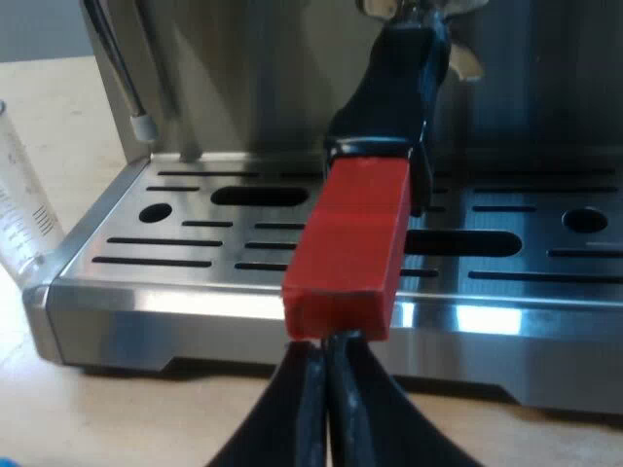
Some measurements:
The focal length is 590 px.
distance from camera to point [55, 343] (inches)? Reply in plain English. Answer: That's 11.9 inches.
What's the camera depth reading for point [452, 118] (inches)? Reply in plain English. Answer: Close to 12.5 inches.
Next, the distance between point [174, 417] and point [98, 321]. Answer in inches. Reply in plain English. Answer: It's about 2.4 inches.
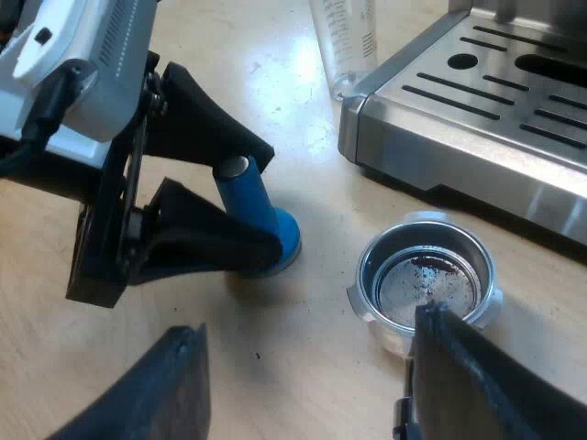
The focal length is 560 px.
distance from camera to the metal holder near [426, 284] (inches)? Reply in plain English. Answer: That's 10.3 inches.
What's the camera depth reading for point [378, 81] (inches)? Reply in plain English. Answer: Close to 14.3 inches.
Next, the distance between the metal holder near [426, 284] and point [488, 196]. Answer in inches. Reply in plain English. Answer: It's about 3.1 inches.
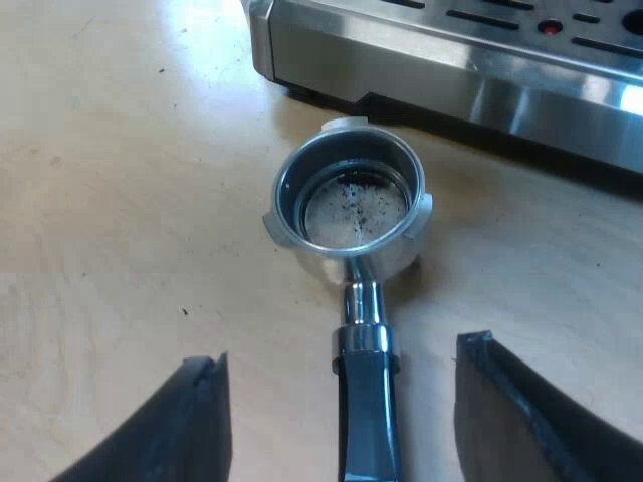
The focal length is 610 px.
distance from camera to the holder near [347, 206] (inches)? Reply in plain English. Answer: That's 9.9 inches.
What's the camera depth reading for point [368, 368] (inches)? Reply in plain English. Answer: Close to 8.8 inches.
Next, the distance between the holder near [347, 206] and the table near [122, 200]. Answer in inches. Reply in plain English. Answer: It's about 6.1 inches.
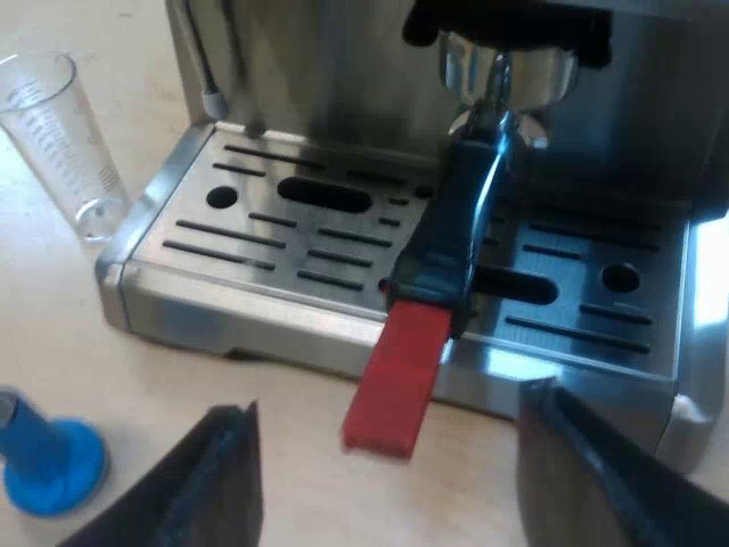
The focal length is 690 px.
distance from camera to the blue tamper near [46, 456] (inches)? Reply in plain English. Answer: That's 13.1 inches.
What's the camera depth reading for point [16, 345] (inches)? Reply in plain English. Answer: Close to 16.4 inches.
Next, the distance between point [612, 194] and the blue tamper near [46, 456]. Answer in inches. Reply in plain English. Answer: It's about 12.5 inches.
